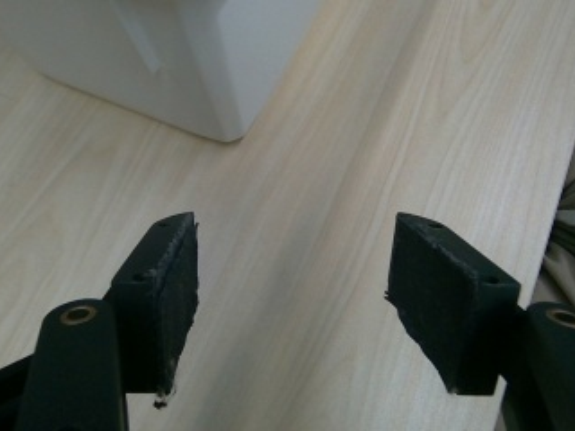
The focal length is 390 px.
**What's the length of the vector from the surface at (101,356) to the bin @ (176,54)?**
about 132 millimetres

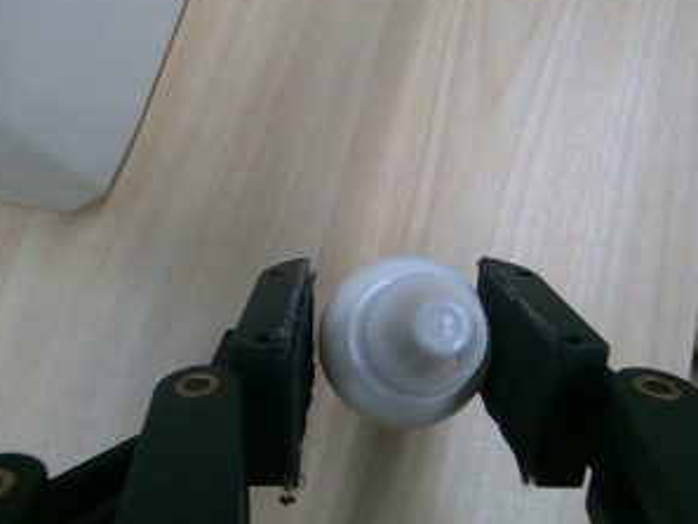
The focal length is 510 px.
**What's the length of the vector from the surface at (499,283) to the surface at (76,224)?**
about 117 millimetres

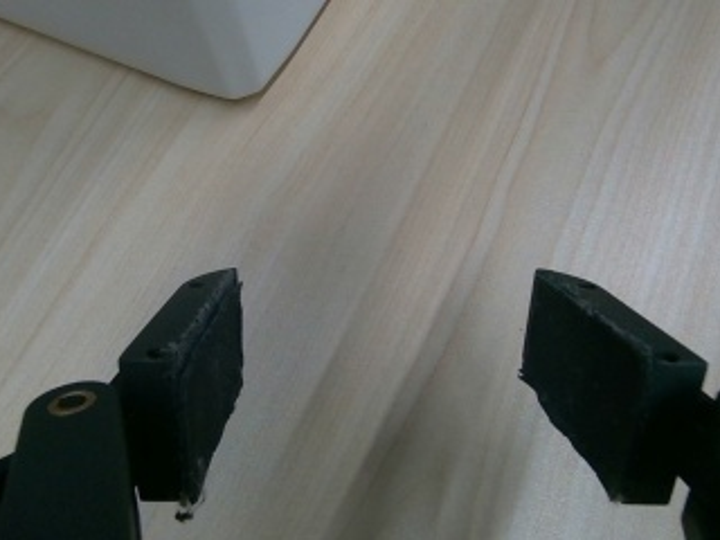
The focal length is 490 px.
**What's the length of the vector from the box @ (201,52) to the surface at (466,158)?**
about 88 millimetres

